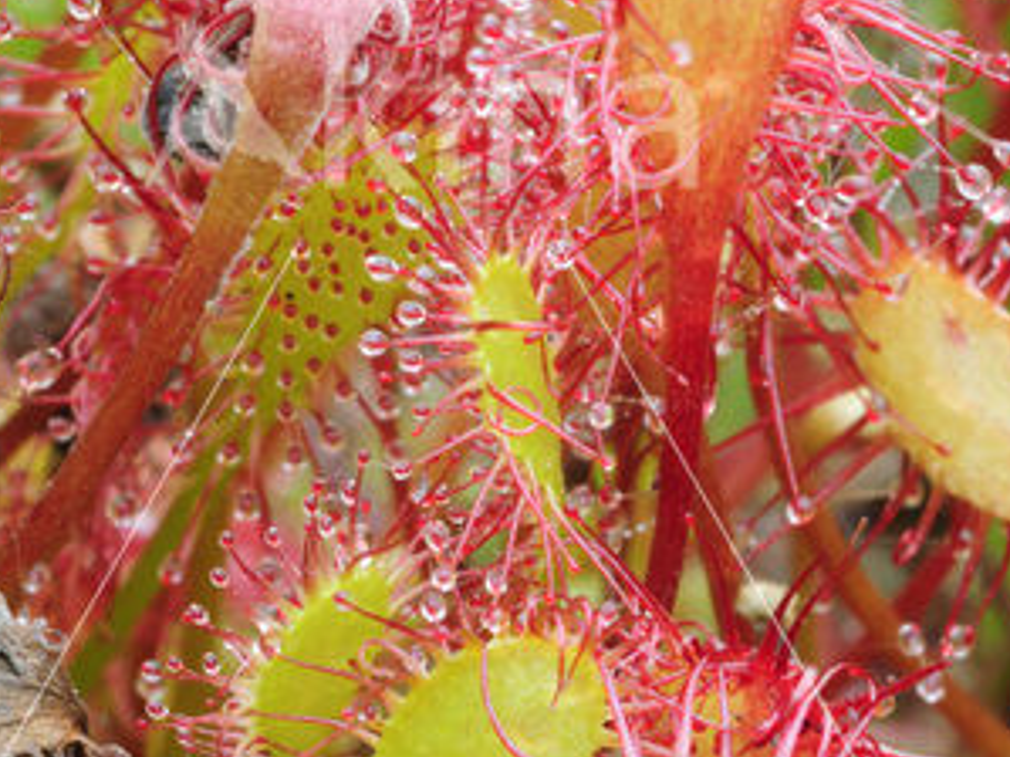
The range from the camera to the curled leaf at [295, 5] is 9cm.
